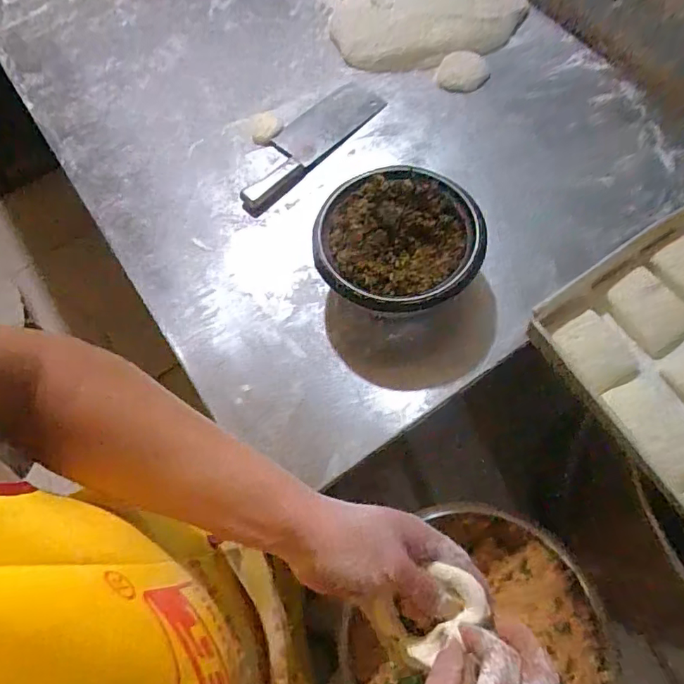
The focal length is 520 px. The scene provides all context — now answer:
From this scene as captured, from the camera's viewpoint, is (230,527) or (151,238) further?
(151,238)

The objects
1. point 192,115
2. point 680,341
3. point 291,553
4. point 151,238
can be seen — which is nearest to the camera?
point 291,553

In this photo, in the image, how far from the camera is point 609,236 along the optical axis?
0.684 meters

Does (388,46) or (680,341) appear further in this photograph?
(388,46)

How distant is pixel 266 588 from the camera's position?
551mm

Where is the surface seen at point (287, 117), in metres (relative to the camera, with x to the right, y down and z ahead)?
(-0.083, -0.342, 0.787)

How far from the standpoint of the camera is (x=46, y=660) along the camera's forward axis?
227mm

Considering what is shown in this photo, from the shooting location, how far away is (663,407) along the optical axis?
1.746 feet

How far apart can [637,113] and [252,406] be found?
0.682 m

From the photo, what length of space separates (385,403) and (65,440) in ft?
1.136

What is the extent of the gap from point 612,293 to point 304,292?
0.361 m

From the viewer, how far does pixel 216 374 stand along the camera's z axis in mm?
626

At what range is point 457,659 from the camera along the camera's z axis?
0.332 meters

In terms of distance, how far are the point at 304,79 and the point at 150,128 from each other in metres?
0.254

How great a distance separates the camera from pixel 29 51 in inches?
36.00

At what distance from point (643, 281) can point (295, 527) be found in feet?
1.566

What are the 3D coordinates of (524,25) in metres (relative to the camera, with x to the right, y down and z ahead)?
(0.283, -0.491, 0.801)

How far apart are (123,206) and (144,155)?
0.099m

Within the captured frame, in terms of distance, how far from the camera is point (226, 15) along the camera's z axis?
883mm

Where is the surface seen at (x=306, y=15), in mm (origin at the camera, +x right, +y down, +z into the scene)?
(-60, -548, 865)

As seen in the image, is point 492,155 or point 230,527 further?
point 492,155

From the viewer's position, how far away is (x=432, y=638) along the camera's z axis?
35.7 cm

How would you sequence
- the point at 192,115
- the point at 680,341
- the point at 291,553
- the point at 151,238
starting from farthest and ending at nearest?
the point at 192,115 > the point at 151,238 > the point at 680,341 > the point at 291,553
